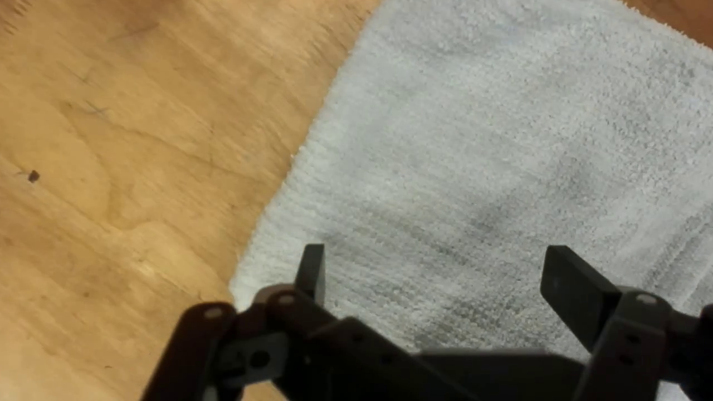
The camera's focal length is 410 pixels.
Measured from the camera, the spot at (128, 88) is 187 mm away.
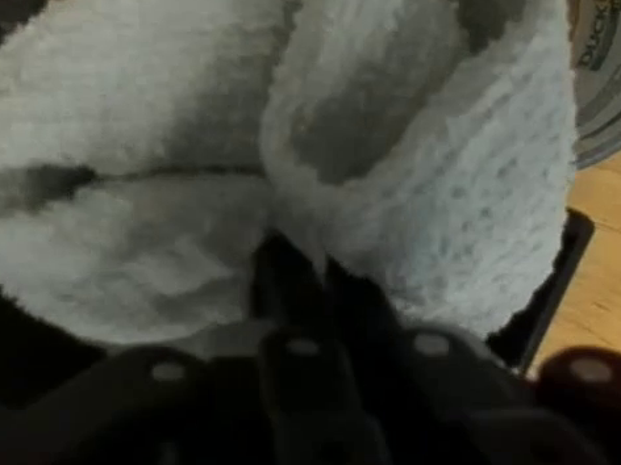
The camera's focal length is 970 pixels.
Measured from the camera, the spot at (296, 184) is 156 mm away.
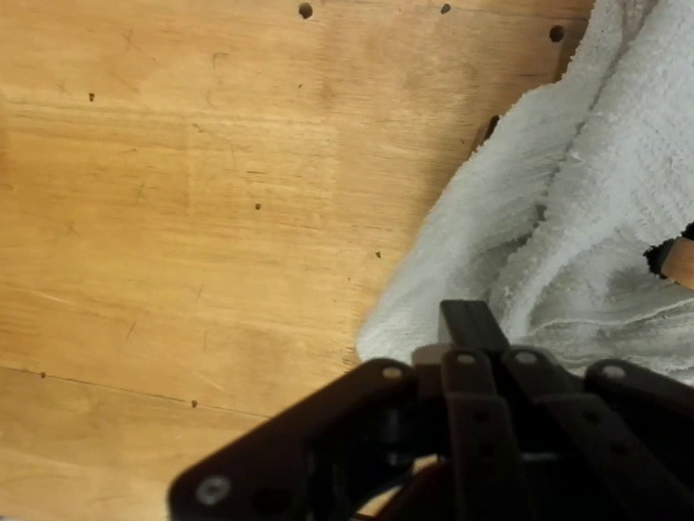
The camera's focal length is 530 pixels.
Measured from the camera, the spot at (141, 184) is 397 mm away.
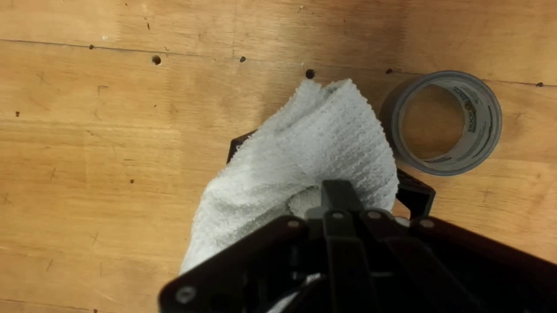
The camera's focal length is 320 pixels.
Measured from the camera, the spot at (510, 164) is 323 mm away.
